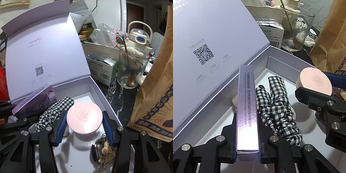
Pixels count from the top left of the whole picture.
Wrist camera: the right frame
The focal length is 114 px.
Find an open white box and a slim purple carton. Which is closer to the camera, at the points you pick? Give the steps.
Open white box: pixel (285, 58), depth: about 18.4 cm
Slim purple carton: pixel (247, 106), depth: about 9.8 cm
Depths: 9.8 < 18.4
Answer: slim purple carton
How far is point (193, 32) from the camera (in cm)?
11.1
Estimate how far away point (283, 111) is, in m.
0.11
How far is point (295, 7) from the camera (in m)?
0.24
